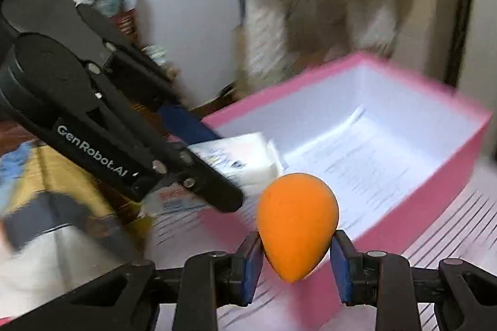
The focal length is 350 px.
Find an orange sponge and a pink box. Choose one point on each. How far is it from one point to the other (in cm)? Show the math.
Orange sponge: pixel (297, 210), depth ≈ 14.2 cm
Pink box: pixel (391, 138), depth ≈ 46.1 cm
Offset in the image plane ≈ 13.8 cm
Depth offset = 46.1 - 14.2 = 31.9 cm
Straight-line distance = sqrt(offset in the image plane^2 + depth offset^2) = sqrt(13.8^2 + 31.9^2) = 34.8 cm
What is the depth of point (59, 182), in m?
0.76
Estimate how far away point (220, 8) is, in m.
1.39
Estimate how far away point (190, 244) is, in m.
0.35
